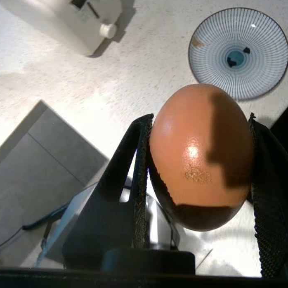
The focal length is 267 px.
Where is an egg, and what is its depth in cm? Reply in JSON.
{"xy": [201, 156], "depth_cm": 8.9}
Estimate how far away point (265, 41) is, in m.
0.492
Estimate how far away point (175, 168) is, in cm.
9.1
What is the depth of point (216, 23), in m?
0.499
